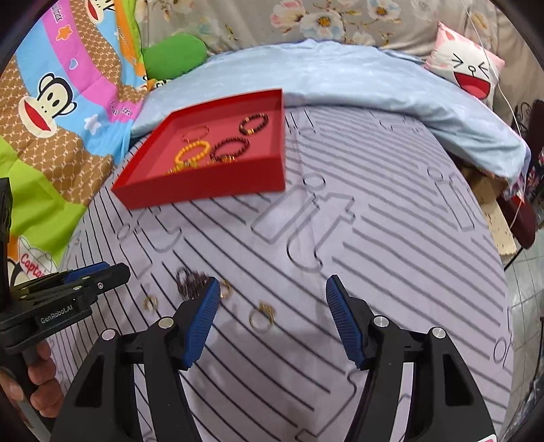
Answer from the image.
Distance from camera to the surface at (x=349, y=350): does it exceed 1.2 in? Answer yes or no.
yes

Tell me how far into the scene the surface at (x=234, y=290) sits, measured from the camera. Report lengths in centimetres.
about 17.9 cm

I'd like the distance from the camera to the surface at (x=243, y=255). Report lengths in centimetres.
about 19.7 cm

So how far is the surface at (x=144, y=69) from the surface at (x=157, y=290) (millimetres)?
about 999 mm

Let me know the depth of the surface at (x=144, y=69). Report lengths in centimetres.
about 60.6 cm

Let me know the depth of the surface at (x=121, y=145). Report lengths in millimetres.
about 404 mm

